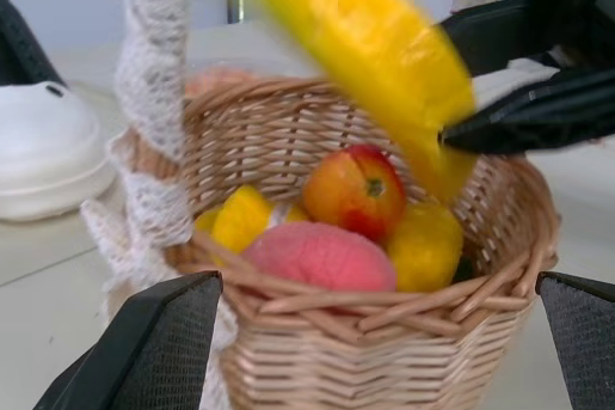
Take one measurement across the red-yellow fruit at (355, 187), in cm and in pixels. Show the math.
True size: about 5.1 cm
Endpoints: (312, 172), (406, 205)
Size in the image = sqrt((406 - 312)^2 + (205 - 172)^2) = 100 px
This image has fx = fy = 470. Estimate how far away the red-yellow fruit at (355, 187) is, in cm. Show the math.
Distance from the camera = focal length * true size / size in the image = 470 * 5.1 / 100 = 24.0 cm
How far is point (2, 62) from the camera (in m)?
0.349
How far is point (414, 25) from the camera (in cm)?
15.0
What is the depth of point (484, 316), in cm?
16.2
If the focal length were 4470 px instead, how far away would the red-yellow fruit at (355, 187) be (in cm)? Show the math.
Distance from the camera = focal length * true size / size in the image = 4470 * 5.1 / 100 = 228.0 cm
